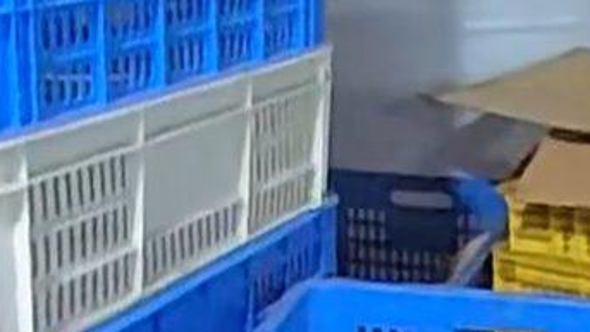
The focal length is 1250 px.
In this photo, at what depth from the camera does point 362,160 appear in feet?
7.203

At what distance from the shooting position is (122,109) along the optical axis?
3.207ft

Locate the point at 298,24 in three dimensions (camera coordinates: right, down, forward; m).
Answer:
(0.004, -0.142, 1.256)

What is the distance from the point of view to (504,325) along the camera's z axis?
3.981 ft

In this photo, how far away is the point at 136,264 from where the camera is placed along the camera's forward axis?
1.035 meters

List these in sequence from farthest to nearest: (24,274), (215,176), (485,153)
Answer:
1. (485,153)
2. (215,176)
3. (24,274)

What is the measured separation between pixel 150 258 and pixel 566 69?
1.074 m

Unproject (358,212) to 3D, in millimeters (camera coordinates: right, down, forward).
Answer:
(109, 80, 2188)

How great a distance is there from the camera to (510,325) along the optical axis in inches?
47.89

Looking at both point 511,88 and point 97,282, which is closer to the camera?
point 97,282

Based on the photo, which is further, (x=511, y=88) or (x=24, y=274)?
(x=511, y=88)

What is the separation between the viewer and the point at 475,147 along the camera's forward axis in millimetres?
2127

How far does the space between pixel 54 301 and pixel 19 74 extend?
7.33 inches

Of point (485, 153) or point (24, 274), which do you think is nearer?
point (24, 274)

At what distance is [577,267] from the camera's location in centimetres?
178.8

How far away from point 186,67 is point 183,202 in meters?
0.117

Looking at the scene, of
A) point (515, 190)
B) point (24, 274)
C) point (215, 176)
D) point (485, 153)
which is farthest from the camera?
point (485, 153)

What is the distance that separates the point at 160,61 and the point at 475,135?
1.152m

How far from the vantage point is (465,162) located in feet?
7.043

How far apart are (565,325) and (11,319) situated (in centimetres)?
54.2

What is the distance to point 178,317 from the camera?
1.115 metres

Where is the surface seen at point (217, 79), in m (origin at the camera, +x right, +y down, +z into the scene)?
(-0.068, -0.076, 1.098)

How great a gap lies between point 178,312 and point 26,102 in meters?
0.301
